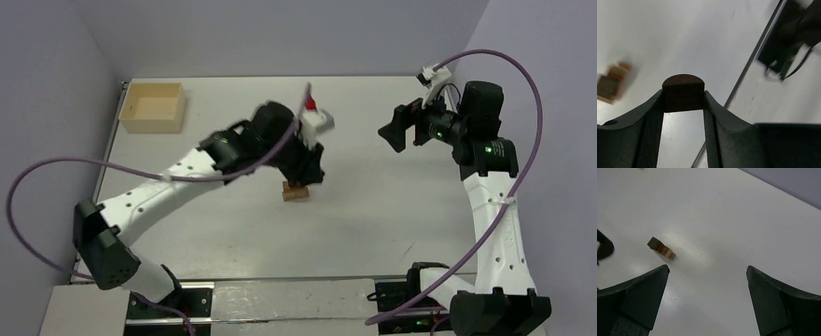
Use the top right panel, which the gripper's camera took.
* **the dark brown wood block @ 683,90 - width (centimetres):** 3.5
